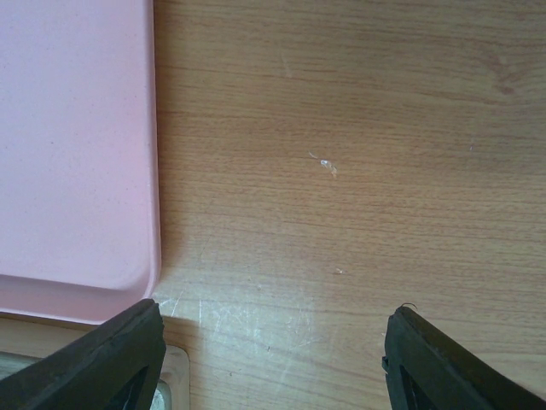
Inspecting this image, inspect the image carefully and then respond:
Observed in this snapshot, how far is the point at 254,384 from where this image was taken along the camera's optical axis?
16.8 centimetres

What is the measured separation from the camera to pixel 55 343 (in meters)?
0.163

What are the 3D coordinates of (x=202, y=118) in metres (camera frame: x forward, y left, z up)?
(0.136, 0.029, 0.035)

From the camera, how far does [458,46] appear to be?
0.117 metres

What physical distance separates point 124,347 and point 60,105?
11.7 centimetres

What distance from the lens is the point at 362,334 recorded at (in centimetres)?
15.2

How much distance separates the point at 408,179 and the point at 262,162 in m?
0.059

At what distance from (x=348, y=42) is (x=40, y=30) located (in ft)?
0.403

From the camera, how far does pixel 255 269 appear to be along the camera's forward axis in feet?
0.495

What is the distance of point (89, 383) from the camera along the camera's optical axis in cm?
5.9

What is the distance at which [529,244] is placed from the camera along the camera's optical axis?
0.132m

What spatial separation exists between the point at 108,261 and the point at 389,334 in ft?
0.422

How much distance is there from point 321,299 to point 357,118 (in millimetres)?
80

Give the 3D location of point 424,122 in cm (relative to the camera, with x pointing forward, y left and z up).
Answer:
(12.5, -5.7, 3.1)

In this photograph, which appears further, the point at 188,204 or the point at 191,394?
the point at 191,394

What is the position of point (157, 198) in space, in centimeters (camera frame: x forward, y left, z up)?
(14.1, 4.9, 0.2)

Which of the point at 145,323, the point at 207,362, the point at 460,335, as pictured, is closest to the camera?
the point at 145,323

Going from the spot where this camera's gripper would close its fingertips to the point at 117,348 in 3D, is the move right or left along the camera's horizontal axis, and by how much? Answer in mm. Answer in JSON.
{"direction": "left", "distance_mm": 33}

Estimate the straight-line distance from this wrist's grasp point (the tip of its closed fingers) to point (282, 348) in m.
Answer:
0.074

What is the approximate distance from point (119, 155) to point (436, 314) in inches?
6.07

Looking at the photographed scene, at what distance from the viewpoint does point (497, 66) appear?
0.117m

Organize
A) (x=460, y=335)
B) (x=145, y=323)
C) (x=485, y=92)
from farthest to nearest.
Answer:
(x=460, y=335), (x=485, y=92), (x=145, y=323)

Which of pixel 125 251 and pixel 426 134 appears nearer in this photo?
pixel 426 134

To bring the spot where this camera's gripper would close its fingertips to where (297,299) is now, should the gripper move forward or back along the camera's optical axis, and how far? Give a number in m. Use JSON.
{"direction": "forward", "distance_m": 0.057}

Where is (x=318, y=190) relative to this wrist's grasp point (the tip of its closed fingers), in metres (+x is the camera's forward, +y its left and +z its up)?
(0.042, -0.017, 0.039)

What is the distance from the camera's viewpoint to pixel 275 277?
15.0 centimetres

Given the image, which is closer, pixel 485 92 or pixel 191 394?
pixel 485 92
